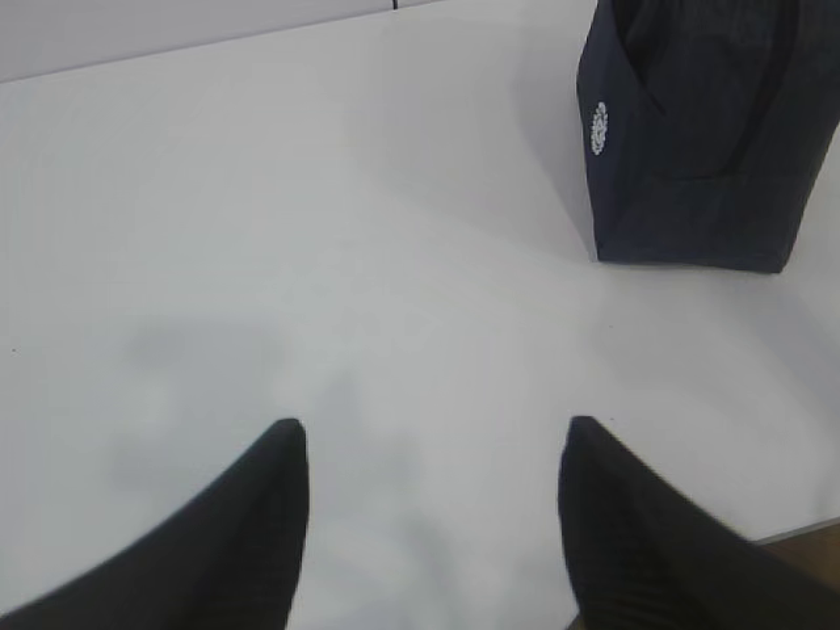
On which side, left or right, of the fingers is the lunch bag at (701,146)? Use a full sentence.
To center on the lunch bag at (701,146), the arm must translate right.

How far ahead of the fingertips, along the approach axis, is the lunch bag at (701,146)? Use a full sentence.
Only counting the approach direction, the lunch bag at (701,146) is forward of the fingertip plane by 26.7 cm.

